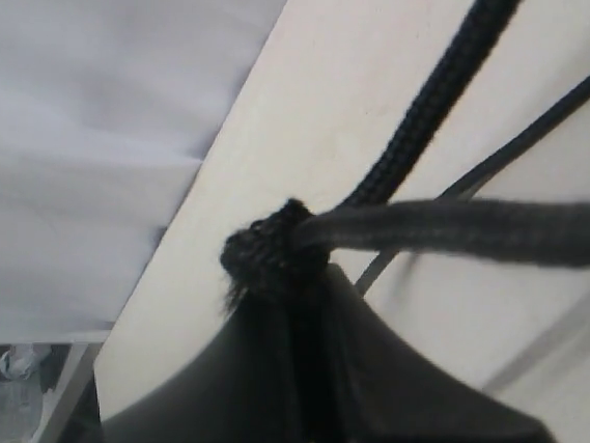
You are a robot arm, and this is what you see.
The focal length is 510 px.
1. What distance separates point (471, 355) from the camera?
233 millimetres.
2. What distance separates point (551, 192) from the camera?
214 millimetres.
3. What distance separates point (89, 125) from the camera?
403 millimetres.
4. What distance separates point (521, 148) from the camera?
227 millimetres.
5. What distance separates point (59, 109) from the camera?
386 millimetres.
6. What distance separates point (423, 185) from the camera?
269 millimetres.
